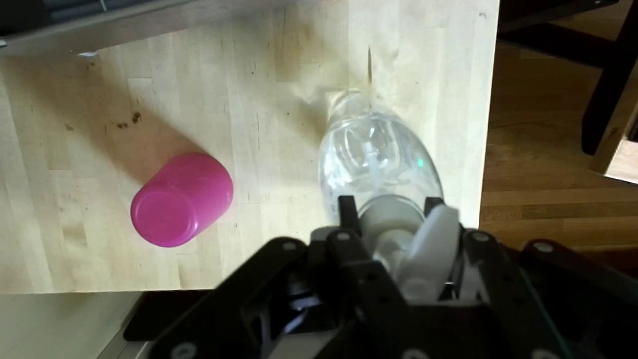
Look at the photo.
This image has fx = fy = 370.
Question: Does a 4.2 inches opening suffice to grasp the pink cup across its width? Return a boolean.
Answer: True

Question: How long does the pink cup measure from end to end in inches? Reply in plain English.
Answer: I make the pink cup about 3.9 inches.

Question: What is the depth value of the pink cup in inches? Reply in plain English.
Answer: Roughly 11.8 inches.

